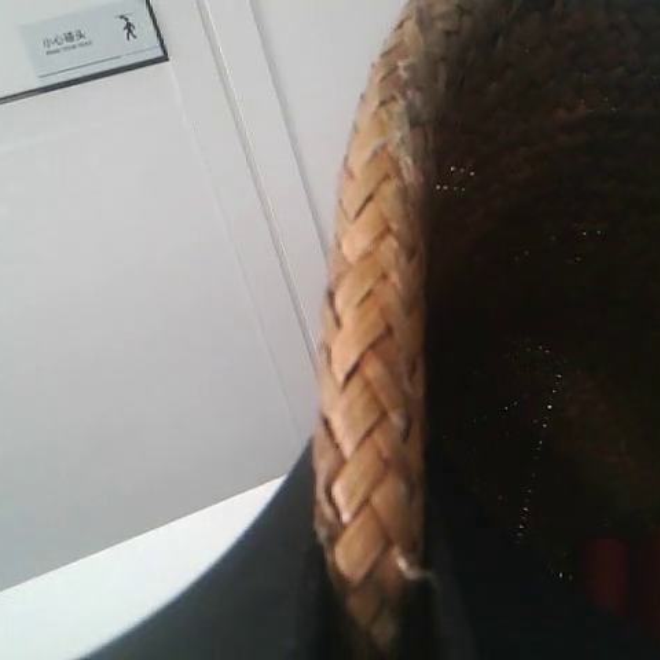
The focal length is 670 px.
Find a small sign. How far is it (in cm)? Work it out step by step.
Pixel: (113, 35)
Endpoints: (31, 57), (155, 26)
Span in the image = √((155 − 31)² + (57 − 26)²) = 128 px
True span ≈ 14.1 cm
Distance = focal length × true span ÷ span in the image = 670 × 14.1 ÷ 128 = 73.8 cm
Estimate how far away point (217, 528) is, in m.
0.587
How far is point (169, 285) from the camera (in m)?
0.926
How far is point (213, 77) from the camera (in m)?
0.846
